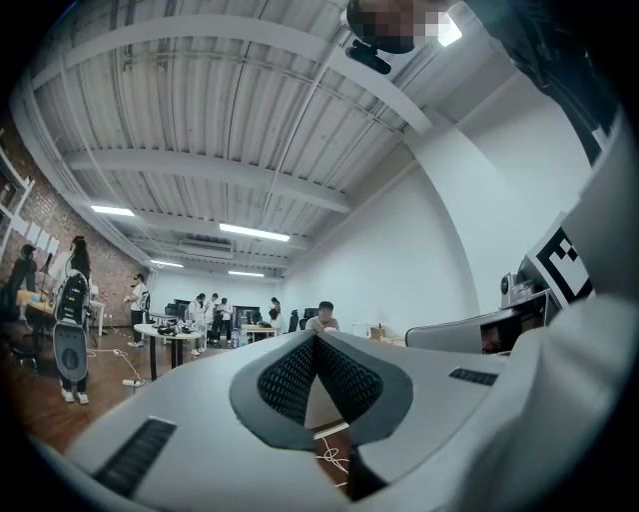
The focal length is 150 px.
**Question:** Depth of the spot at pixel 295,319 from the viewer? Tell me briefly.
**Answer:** The camera is 13.3 feet from the spot at pixel 295,319.

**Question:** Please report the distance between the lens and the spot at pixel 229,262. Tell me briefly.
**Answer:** I'd say 15.6 feet.

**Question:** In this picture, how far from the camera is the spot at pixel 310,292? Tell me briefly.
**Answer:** Maybe 12.3 feet.

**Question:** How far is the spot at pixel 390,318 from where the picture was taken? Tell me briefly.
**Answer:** It's 5.6 feet away.

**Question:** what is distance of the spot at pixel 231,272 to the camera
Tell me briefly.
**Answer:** That's 15.1 feet.

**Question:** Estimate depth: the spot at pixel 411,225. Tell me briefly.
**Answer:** 5.4 feet or so.

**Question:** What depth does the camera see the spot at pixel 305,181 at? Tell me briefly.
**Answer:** 7.4 feet.

